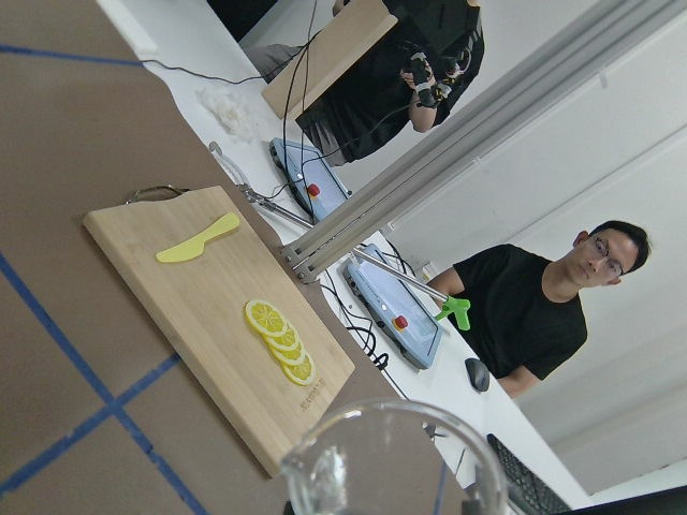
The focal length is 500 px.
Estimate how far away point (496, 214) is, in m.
2.540
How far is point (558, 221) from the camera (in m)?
2.453
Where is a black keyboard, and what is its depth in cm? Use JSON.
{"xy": [530, 494], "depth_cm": 115.2}
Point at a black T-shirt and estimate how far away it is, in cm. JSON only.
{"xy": [519, 327], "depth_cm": 168.7}
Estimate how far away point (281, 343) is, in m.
0.603
